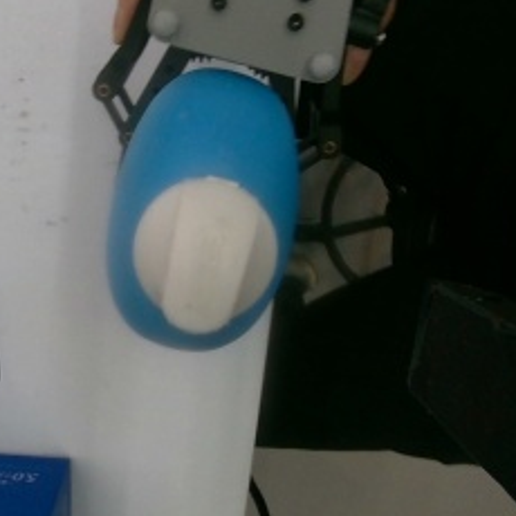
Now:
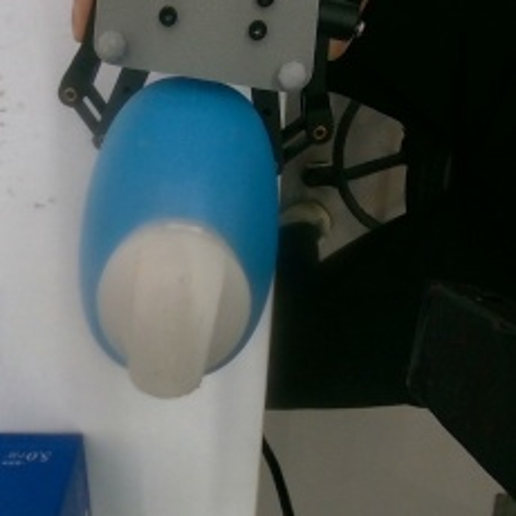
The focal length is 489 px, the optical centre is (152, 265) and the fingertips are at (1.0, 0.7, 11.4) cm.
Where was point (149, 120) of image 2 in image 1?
[188, 97]
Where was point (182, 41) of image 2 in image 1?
[228, 25]
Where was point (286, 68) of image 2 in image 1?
[317, 57]
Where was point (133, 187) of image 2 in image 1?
[173, 150]
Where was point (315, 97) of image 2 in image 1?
[328, 113]
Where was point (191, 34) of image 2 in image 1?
[237, 20]
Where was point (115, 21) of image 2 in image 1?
[171, 2]
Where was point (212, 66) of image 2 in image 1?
[252, 50]
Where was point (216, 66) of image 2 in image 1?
[256, 50]
